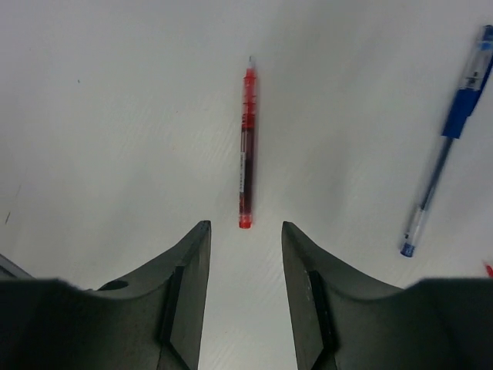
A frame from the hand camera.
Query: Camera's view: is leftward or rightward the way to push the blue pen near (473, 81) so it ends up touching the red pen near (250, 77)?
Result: leftward
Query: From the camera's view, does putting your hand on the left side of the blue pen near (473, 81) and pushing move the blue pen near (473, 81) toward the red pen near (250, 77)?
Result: no
